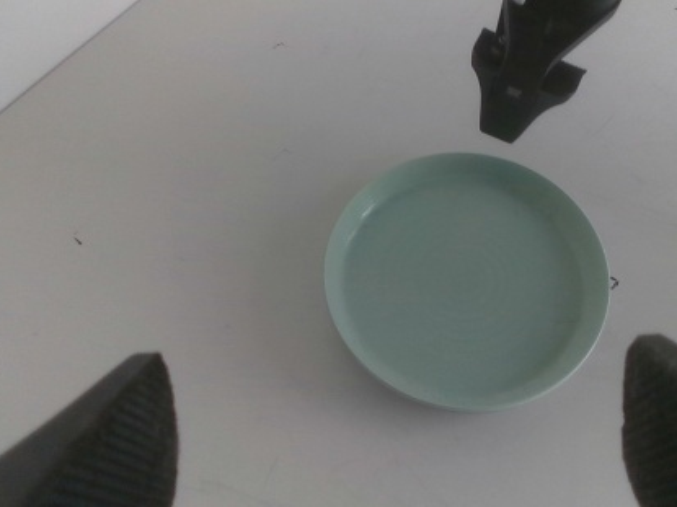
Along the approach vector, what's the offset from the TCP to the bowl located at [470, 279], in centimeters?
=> Roughly 36.2 cm.
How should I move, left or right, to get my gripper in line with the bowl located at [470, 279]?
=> Right.
